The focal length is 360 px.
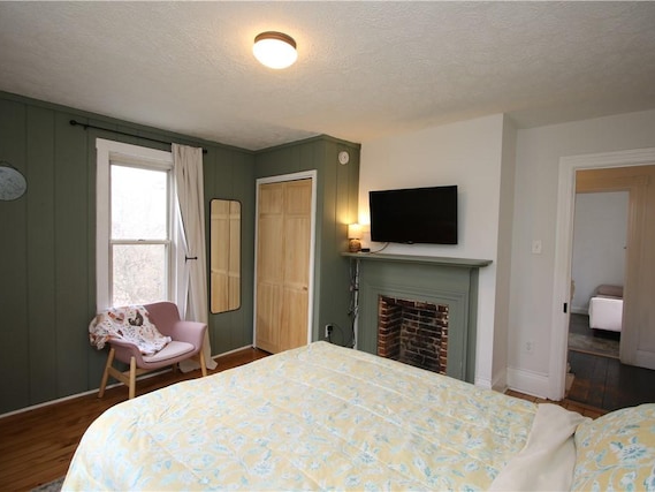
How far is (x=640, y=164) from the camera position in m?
2.79

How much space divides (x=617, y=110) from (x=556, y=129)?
0.44 m

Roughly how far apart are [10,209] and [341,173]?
2.81 meters

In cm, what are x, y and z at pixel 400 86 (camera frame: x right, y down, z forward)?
(49, -107, 241)

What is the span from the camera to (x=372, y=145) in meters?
3.82

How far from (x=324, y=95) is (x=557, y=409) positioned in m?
2.30

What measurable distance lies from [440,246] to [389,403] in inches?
79.2

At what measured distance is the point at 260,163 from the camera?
4323 mm

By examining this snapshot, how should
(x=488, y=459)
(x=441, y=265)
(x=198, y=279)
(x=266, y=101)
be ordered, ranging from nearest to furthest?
1. (x=488, y=459)
2. (x=266, y=101)
3. (x=441, y=265)
4. (x=198, y=279)

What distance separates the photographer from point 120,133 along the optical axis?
3.26m

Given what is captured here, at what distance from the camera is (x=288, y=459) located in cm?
123

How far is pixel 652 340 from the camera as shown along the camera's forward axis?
3.84 m

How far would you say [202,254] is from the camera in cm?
382

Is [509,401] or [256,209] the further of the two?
[256,209]

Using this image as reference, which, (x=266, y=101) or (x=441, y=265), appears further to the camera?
(x=441, y=265)

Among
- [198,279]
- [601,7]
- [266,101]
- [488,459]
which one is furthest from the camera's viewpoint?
[198,279]

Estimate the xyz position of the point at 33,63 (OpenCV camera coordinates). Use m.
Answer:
(-1.78, -1.10, 2.17)

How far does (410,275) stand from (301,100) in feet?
6.13

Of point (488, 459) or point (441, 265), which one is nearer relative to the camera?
point (488, 459)

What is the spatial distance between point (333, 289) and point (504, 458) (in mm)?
2627

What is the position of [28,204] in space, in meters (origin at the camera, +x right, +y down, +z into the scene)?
(-2.32, -0.32, 2.78)

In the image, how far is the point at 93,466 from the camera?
1292mm

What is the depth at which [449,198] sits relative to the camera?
126 inches
